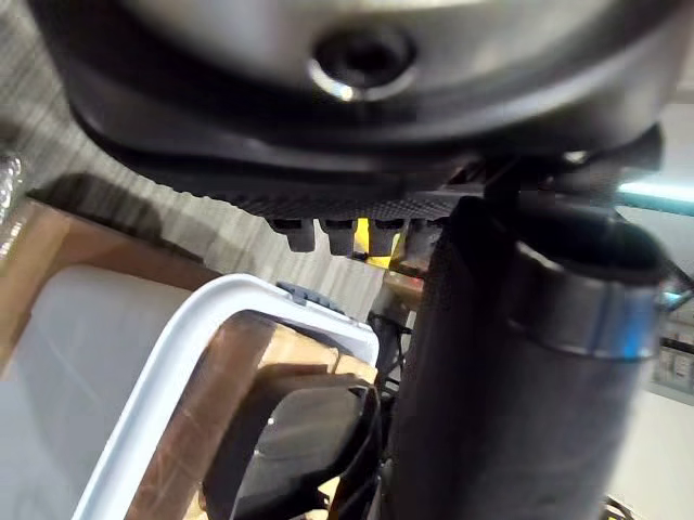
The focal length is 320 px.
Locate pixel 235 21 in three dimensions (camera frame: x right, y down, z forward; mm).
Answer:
(-15, -31, 39)

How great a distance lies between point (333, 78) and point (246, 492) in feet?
1.126

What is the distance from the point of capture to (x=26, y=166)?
49.7 centimetres

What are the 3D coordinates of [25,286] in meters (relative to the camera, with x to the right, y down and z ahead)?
(-0.452, 0.011, 0.430)

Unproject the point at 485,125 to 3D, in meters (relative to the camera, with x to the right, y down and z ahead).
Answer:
(0.018, -0.022, 0.047)

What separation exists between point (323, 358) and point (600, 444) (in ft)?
1.206

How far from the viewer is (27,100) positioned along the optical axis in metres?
0.475

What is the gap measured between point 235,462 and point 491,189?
1.000 feet

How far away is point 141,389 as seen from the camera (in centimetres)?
23.9

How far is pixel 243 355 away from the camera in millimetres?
315

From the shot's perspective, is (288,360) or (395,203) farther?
(288,360)

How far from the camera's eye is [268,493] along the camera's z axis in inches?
12.64

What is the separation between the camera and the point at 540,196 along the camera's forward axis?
5.3cm

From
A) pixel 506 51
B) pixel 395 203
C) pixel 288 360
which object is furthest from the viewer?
pixel 288 360

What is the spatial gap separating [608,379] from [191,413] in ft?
1.136

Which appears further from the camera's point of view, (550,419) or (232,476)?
(232,476)

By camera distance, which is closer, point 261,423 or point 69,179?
point 261,423

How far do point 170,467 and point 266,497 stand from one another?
0.094m

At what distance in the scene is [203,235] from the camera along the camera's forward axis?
0.807 m

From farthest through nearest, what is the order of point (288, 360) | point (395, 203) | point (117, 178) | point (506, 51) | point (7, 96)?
point (117, 178) > point (7, 96) > point (288, 360) > point (395, 203) > point (506, 51)

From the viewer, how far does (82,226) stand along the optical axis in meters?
0.432

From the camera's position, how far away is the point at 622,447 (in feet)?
0.154

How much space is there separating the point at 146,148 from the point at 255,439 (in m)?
0.278
